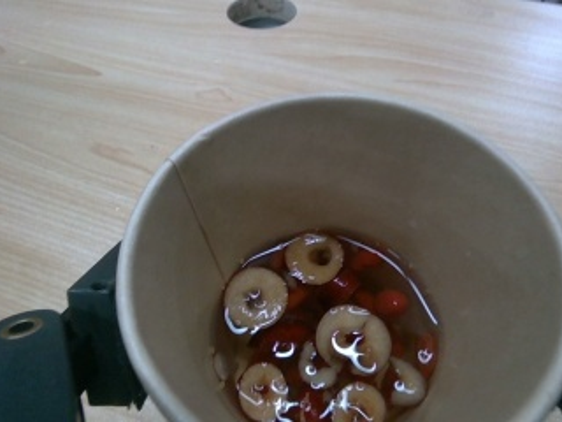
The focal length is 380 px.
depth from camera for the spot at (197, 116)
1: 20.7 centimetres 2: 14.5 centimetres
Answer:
1
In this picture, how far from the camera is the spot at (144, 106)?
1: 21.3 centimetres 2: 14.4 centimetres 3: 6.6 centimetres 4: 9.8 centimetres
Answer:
1
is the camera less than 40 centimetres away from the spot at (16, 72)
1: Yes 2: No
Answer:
1
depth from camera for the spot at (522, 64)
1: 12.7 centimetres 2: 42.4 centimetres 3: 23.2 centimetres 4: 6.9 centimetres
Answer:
3
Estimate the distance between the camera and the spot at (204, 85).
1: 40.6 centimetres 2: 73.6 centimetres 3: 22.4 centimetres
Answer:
3
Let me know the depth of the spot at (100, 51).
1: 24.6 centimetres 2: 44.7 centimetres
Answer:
1
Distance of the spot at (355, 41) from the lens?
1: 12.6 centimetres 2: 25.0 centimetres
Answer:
2
